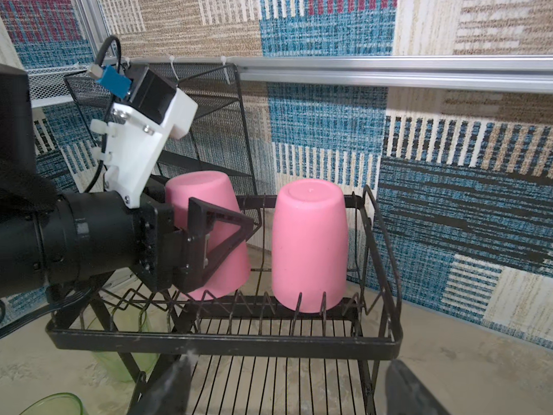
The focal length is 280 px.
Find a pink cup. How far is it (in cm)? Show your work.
Location: (310, 225)
Endpoints: (272, 245), (348, 246)
Apparent span = sqrt((348 - 272)^2 + (246 - 245)^2) = 76 px
True span ≈ 6.9 cm
Distance from the camera = focal length * true span / apparent span = 280 * 6.9 / 76 = 25.4 cm
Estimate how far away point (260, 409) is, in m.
0.382
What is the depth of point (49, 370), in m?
0.464
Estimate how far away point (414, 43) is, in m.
0.372
